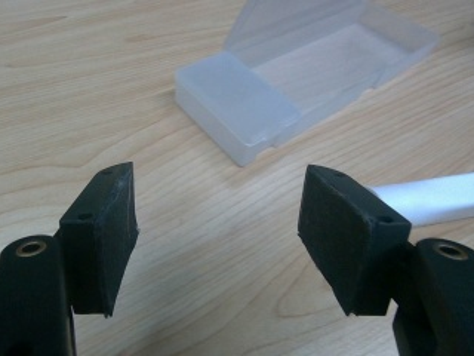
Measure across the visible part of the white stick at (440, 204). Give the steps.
Actual size ≈ 2.2 cm
Edge pixels: (436, 179), (443, 221)
Size in pixels = √((443 - 436)² + (221 - 179)²) = 43 px
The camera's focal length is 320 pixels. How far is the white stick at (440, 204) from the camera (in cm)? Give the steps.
Depth = focal length · actual size / size in pixels = 320 · 2.2 / 43 = 16.4 cm
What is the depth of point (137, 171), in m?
0.185
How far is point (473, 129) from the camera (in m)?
0.222
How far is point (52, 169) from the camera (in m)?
0.181
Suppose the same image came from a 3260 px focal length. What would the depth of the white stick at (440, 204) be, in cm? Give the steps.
Depth = focal length · actual size / size in pixels = 3260 · 2.2 / 43 = 166.8 cm
